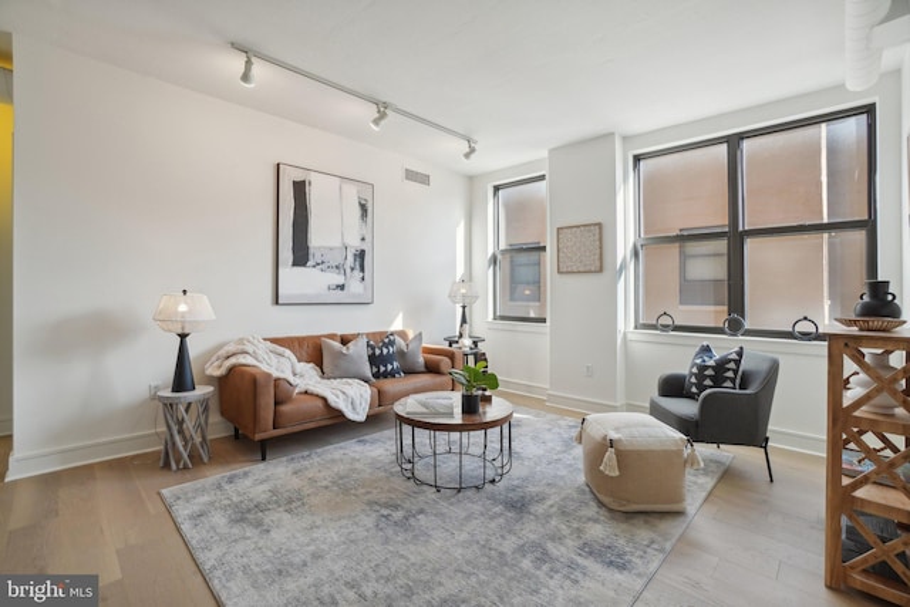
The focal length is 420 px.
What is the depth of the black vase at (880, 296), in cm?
188.5
